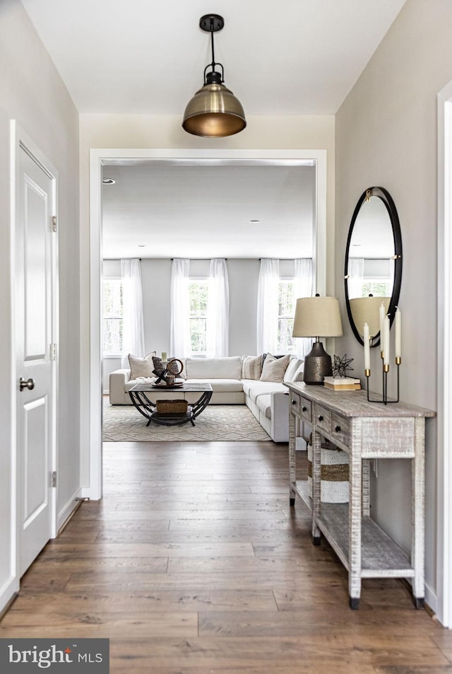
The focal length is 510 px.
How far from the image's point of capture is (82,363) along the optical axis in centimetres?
363

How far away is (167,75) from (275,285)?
7030 mm

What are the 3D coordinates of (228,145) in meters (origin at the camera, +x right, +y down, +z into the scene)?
(0.02, -1.37, 3.63)

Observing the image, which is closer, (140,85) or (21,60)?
(21,60)

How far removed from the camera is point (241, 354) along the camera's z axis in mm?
10109

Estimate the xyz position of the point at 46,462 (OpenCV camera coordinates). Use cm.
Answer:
(-100, 70, 283)

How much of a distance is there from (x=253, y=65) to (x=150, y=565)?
286cm

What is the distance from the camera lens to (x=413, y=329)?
235 centimetres

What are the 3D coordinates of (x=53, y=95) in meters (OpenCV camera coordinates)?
(-1.01, -1.41, 2.97)

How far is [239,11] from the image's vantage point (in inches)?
98.0

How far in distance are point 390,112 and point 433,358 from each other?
1.35 metres

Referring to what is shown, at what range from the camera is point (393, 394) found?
2.57 metres

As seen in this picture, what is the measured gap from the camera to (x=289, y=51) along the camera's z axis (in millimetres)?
2873

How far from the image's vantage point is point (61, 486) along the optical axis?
3.12 meters

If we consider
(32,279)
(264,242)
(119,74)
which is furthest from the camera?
(264,242)

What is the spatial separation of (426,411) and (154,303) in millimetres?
8396

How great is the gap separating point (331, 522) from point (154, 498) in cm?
149

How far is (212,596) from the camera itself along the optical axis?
2.25 meters

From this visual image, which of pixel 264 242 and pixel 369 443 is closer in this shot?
pixel 369 443

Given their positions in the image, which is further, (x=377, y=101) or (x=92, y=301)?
(x=92, y=301)

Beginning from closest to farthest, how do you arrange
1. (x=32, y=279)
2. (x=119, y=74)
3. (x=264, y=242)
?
(x=32, y=279), (x=119, y=74), (x=264, y=242)

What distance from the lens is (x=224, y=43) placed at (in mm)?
2781

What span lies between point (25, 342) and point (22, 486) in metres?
0.69
